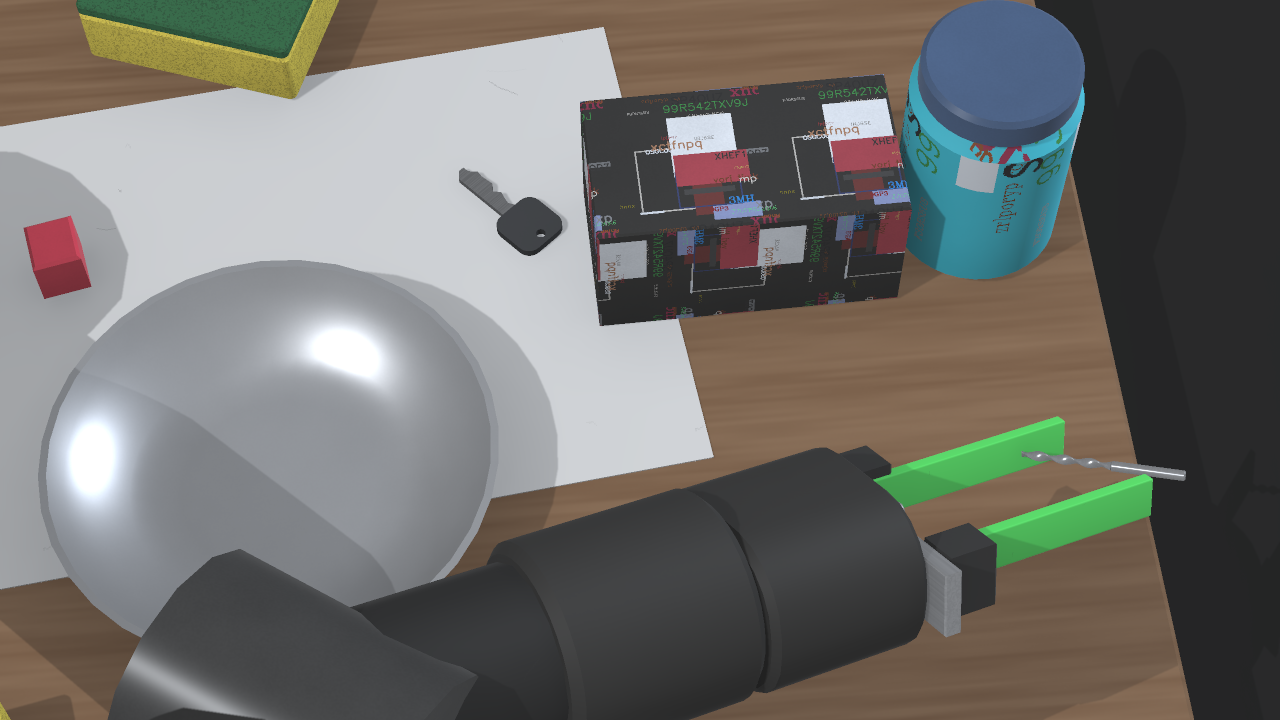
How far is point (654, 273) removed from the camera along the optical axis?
929 millimetres

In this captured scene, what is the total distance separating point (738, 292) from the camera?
0.948 meters

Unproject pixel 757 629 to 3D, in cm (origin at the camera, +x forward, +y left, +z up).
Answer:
(68.0, -3.4, -7.7)

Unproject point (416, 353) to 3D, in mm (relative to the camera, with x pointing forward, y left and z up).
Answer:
(931, 88, 3)

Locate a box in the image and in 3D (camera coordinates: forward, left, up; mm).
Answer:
(743, 199), at (913, -40, 62)

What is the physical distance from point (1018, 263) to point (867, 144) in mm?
86

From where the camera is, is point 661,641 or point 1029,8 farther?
point 1029,8

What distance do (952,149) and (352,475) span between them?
0.862ft

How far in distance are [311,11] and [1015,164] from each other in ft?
1.029

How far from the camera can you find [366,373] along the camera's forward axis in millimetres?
939

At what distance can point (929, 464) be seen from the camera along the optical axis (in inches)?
29.94

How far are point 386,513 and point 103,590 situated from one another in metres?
0.111

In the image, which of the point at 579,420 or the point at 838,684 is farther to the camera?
the point at 579,420

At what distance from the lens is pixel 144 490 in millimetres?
915

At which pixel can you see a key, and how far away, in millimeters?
(517, 216), 983 millimeters

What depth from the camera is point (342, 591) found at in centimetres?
89.1

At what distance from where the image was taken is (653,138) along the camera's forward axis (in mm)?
928

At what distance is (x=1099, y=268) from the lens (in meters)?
1.141

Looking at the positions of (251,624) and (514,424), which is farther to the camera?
(514,424)
